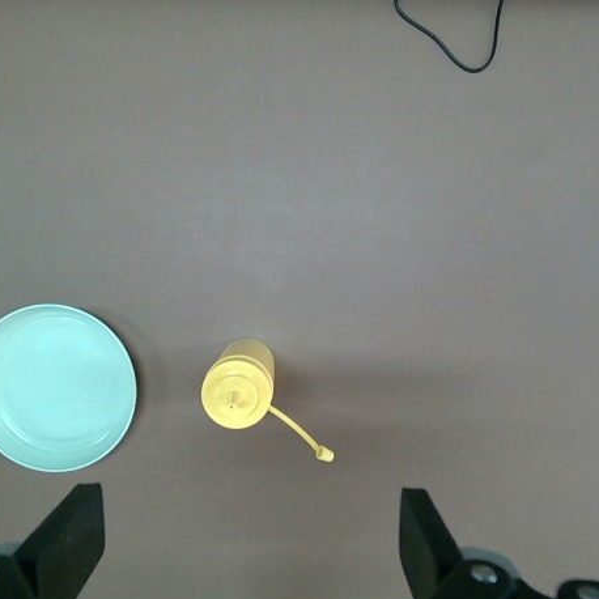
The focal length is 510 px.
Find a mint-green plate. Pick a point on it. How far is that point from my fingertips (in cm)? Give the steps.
Where the fingertips would meet: pixel (256, 500), depth ≈ 16.4 cm
Mint-green plate: pixel (52, 373), depth ≈ 60.0 cm
Ahead = object depth − fingertip depth = 60.0 − 16.4 = 43.6 cm
Right of the fingertips ≈ -27.1 cm
Down from the fingertips ≈ 0.9 cm
Total distance = √(ahead² + right² + down²) = √(43.6² + (-27.1)² + 0.9²) = 51.3 cm
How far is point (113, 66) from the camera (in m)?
0.58
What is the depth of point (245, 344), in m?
0.56
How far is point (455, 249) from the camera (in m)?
0.59
